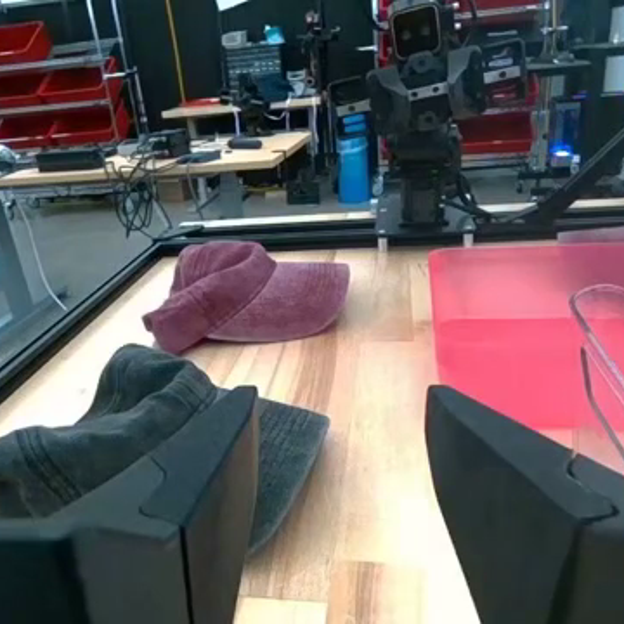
| remaining stroke from fingertips to the maroon cap seen at 248,297 | 16 inches |
| remaining stroke from fingertips to the dark cloth seen at 40,467 | 6 inches |
| the maroon cap seen at 248,297 left or right of hand | left |
